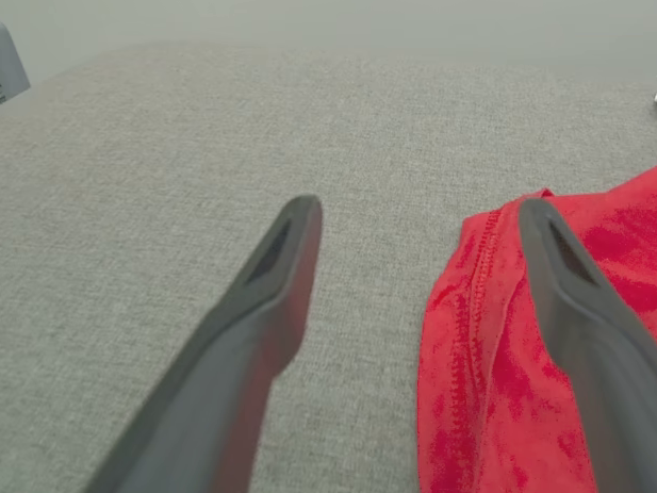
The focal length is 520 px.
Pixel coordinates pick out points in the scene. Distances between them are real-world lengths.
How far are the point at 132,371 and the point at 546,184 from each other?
19.6 cm

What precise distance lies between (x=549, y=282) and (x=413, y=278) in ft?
0.43

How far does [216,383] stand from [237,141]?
0.25 m

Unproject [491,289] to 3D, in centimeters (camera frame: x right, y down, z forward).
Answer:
(5.9, 1.6, 18.5)

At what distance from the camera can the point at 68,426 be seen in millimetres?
188

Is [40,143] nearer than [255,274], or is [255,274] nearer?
[255,274]

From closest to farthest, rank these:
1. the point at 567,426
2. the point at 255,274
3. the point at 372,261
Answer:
the point at 255,274 → the point at 567,426 → the point at 372,261

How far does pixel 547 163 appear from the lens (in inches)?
10.38

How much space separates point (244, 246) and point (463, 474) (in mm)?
129

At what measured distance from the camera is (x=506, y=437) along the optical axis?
0.508 ft

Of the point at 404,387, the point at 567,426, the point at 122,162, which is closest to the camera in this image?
the point at 567,426

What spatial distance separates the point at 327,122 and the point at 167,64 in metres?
0.17

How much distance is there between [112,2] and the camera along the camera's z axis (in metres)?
0.80

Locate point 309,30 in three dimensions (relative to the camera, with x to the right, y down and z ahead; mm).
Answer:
(-29, -307, 731)

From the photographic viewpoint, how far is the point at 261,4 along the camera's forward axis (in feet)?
2.38

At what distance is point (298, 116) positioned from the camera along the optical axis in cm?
32.3

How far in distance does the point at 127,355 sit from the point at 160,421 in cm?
14.6

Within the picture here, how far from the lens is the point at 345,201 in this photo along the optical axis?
25.3 cm

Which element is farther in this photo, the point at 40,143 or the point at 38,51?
the point at 38,51

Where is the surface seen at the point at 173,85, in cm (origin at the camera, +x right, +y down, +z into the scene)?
(-10.8, -11.4, 38.2)

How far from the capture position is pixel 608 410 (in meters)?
0.06

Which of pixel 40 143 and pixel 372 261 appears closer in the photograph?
pixel 372 261

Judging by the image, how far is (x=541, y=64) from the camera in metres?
0.66
